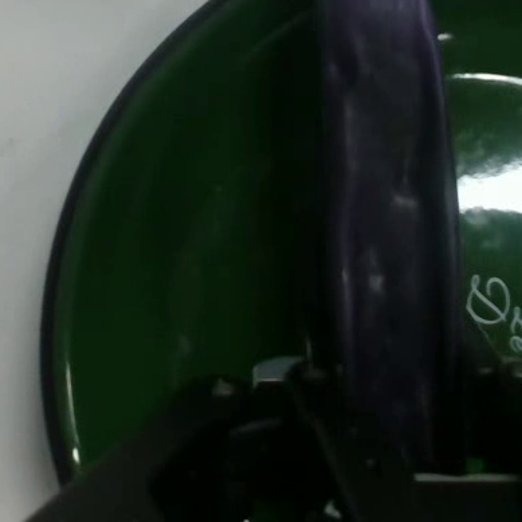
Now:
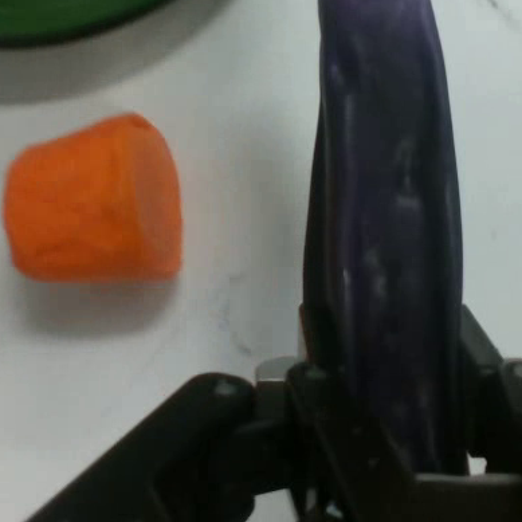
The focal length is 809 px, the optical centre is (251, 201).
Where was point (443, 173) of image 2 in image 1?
moved
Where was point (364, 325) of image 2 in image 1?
moved
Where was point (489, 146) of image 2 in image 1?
out of view
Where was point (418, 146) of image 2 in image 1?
moved
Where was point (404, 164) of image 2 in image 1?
moved
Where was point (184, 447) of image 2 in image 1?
on the gripper
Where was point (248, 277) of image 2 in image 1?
out of view
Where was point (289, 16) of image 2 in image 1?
out of view
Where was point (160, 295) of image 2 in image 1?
out of view
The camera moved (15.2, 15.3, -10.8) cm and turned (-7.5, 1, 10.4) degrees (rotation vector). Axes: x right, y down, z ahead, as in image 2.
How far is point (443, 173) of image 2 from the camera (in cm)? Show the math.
In image 1: it moved, so can't triangulate
Depth ≈ 16.2 cm
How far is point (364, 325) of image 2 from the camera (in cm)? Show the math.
In image 1: it moved, so can't triangulate
Depth ≈ 15.5 cm
